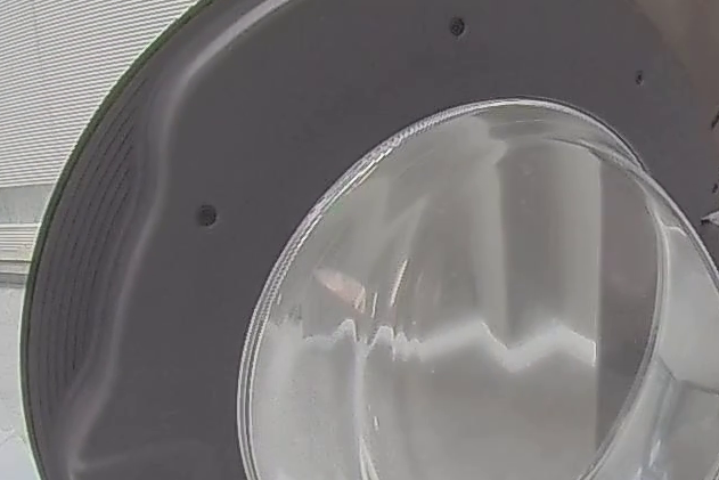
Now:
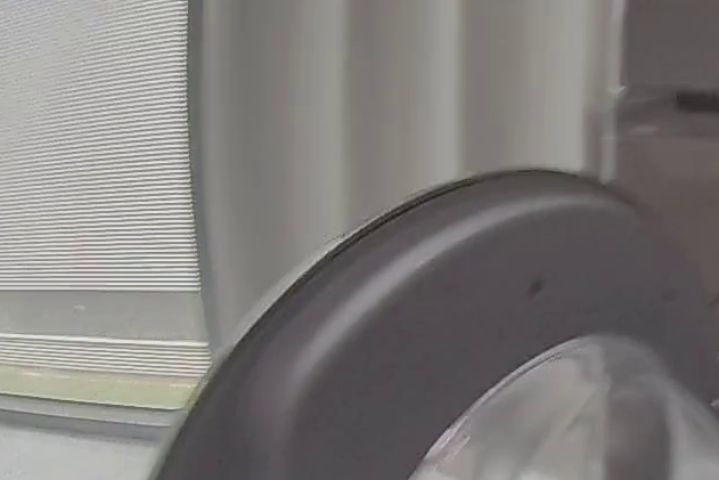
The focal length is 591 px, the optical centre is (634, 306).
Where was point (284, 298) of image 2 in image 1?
[187, 18]
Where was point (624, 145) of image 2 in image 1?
out of view
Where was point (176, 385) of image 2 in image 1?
hidden
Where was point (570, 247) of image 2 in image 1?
out of view
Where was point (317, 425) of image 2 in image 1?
[202, 130]
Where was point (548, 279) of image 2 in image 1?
[474, 23]
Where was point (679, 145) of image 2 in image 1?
out of view
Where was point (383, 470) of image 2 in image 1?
[278, 192]
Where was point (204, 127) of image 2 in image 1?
out of view
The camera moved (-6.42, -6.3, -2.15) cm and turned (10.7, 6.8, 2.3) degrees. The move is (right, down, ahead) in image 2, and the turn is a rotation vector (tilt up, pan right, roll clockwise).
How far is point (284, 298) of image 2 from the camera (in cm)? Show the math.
Same point in image 1: (187, 18)
Lens distortion: too large to triangulate
Estimated depth ≈ 18.5 cm
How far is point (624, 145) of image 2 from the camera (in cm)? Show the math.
Same point in image 1: out of view, so can't triangulate
Estimated depth ≈ 46.9 cm
